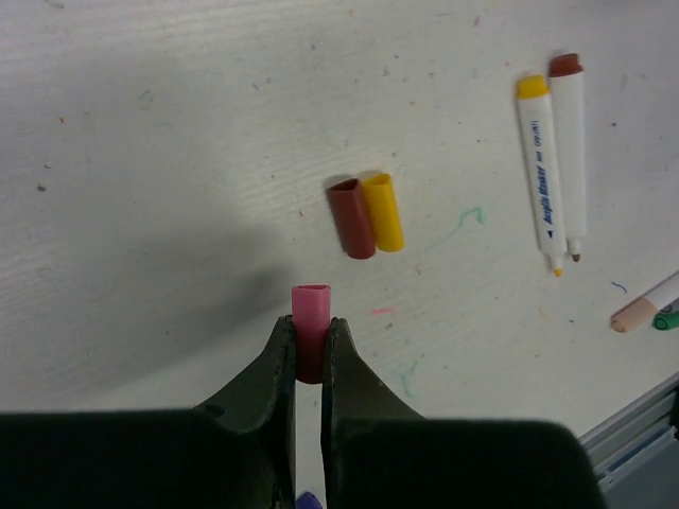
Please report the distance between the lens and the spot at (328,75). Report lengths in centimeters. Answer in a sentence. Its depth is about 14.3 cm.
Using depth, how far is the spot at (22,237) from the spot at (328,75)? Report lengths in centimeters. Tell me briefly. Looks like 10.9 cm.
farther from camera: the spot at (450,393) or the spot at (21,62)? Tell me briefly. The spot at (450,393).
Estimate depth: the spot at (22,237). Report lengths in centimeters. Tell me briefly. Depth: 12.1 cm.
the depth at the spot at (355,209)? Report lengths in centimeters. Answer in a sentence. That's 15.5 cm.
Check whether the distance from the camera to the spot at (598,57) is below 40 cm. Yep.
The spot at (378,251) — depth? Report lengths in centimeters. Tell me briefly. Depth: 17.9 cm.
